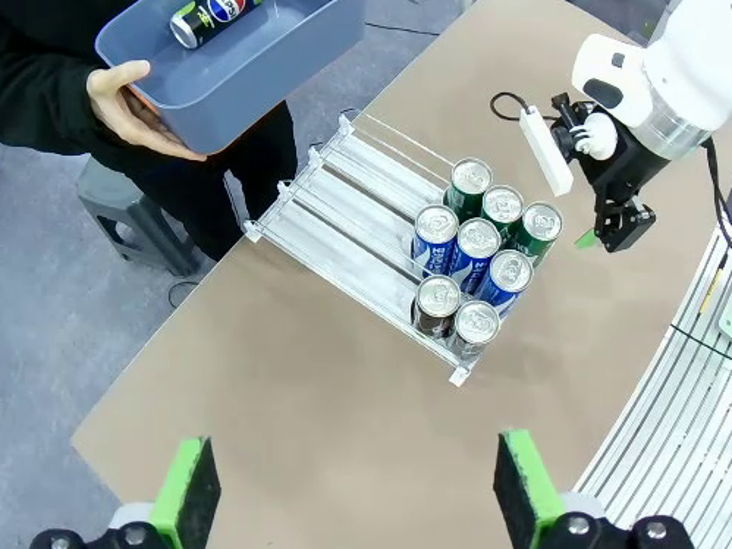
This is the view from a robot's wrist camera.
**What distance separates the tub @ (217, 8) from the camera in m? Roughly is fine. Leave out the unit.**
0.54

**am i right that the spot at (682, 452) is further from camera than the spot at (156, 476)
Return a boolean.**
true

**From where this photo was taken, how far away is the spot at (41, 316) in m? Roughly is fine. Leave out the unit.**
1.68

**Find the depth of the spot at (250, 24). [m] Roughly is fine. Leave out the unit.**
0.59

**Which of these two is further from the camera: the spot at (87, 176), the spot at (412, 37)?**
spot at (412, 37)

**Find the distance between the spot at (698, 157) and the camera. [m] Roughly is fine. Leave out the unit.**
0.80

